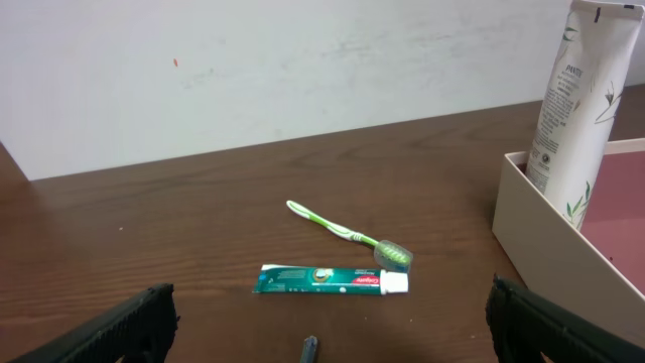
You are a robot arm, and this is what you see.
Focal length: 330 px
Input: From the wrist cam's point of view, where is the Pantene tube at (583,95) relative to the gripper's aim, horizontally and vertically, in m? Roughly is fine.
Output: right by 0.17, then up by 0.03
Input: How far is the green toothbrush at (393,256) laterally from where the fingertips are, in m? Roughly is fine.
Output: right by 0.06
Input: Along the approach direction, how far is the green toothbrush past the fingertips, in m? Roughly is fine. Digits only.
Output: 0.17
Input: Forward distance along the approach axis, fingertips to the Pantene tube at (583,95), in m? Roughly is fine. Digits only.
Output: 0.14
